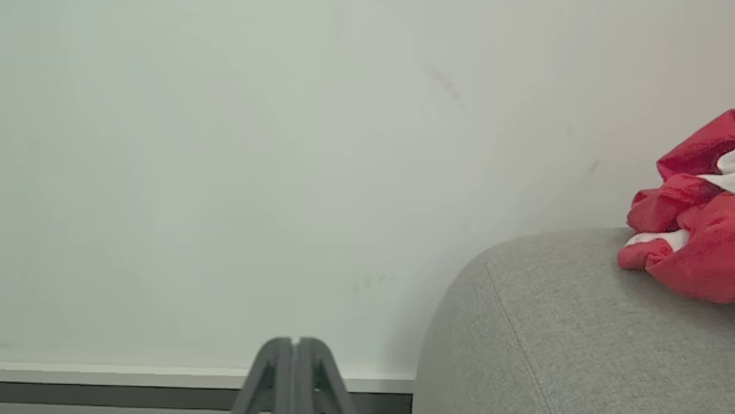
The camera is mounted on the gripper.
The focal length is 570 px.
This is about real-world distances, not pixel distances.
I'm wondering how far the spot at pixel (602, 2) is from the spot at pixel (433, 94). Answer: About 16.5 cm.
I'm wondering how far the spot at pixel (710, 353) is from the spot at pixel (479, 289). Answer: About 17.1 cm.
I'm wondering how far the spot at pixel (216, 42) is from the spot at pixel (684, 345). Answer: About 46.6 cm.
